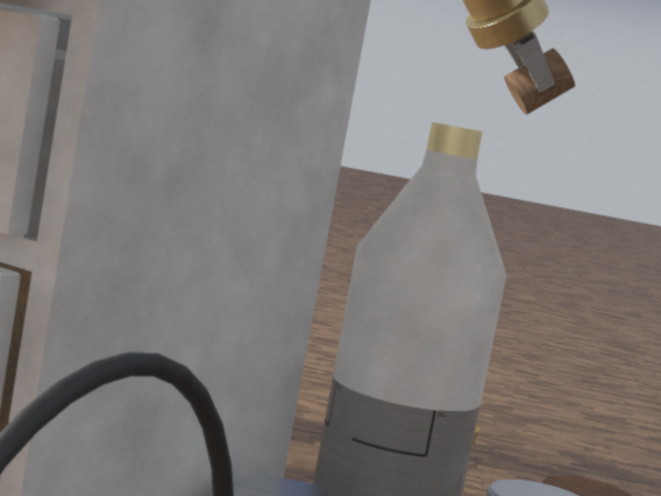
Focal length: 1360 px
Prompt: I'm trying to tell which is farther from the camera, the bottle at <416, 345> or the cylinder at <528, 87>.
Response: cylinder

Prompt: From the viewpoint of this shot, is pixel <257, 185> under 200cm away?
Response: yep

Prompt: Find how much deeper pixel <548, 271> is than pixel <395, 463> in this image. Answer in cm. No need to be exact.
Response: 217

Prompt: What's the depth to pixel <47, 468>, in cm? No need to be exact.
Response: 60

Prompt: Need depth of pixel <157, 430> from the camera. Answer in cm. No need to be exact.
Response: 67

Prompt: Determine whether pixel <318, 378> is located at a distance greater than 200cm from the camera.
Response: nope

